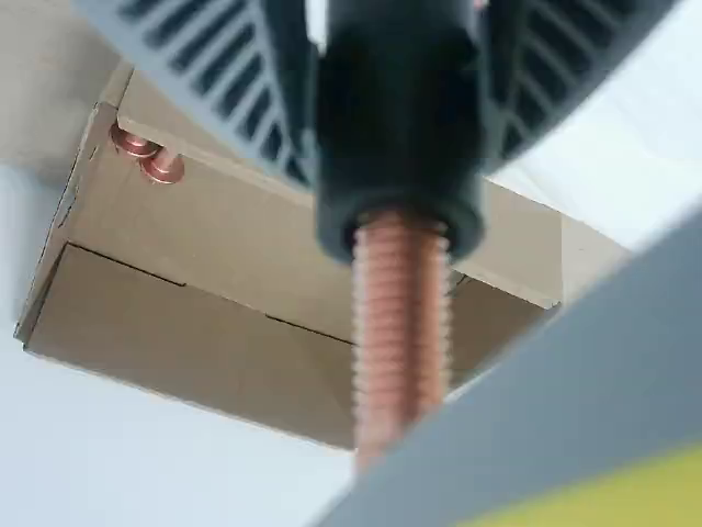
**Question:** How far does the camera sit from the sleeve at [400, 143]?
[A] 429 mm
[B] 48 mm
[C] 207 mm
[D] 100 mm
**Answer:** D

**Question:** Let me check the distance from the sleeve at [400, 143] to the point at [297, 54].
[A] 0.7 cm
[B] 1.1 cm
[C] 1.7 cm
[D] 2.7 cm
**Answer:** D

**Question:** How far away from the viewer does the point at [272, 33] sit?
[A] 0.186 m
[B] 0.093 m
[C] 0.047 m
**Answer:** B

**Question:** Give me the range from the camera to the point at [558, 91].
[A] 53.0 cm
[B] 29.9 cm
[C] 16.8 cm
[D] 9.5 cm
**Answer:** D

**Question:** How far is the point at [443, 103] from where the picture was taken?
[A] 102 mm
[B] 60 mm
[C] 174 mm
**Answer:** A

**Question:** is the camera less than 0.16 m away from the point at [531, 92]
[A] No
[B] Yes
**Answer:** B

